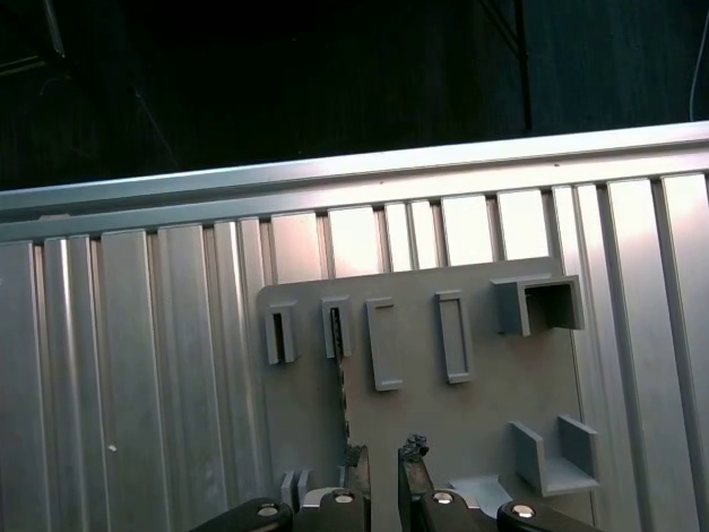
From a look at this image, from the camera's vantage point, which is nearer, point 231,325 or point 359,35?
point 231,325

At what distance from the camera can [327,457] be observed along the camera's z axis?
0.965 feet

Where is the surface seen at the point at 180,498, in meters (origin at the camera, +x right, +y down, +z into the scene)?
(-0.117, 0.157, 0.296)

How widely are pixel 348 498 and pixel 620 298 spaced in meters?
0.270

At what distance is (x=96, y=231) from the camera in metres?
0.310

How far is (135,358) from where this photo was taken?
11.89 inches

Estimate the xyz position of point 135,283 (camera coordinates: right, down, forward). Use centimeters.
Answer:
(-15.1, 1.2, 30.6)

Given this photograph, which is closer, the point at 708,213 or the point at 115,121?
the point at 708,213

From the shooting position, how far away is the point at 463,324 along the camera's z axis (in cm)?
29.0

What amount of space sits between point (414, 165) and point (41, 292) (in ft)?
0.895

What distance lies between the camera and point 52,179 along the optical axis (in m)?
1.096

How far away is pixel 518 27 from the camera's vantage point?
1057 millimetres

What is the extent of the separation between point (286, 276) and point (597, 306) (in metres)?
0.216

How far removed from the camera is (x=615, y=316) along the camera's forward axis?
31.2cm

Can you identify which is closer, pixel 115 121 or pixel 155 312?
pixel 155 312

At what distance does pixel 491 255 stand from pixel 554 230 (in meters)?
0.050

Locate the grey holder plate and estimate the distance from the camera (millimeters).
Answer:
[466, 431], 296 millimeters

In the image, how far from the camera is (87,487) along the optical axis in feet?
0.970
